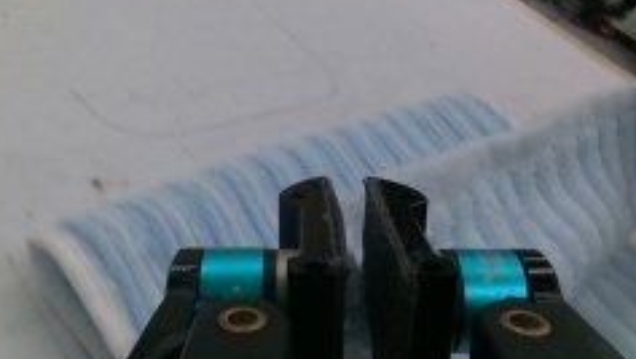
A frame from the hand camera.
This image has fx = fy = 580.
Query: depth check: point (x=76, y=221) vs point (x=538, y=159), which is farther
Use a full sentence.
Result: Between point (x=76, y=221) and point (x=538, y=159), the one lying at greater depth is point (x=538, y=159).
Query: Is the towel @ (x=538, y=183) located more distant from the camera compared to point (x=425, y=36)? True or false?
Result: False.
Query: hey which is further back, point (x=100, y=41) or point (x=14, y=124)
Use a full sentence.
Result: Between point (x=100, y=41) and point (x=14, y=124), the more distant from the lens is point (x=100, y=41).
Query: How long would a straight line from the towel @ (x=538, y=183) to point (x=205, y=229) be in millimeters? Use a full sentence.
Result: The 3D distance between the towel @ (x=538, y=183) and point (x=205, y=229) comes to 122 mm.
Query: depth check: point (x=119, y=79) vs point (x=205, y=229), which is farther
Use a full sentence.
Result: Of point (x=119, y=79) and point (x=205, y=229), the one sitting further away is point (x=119, y=79).
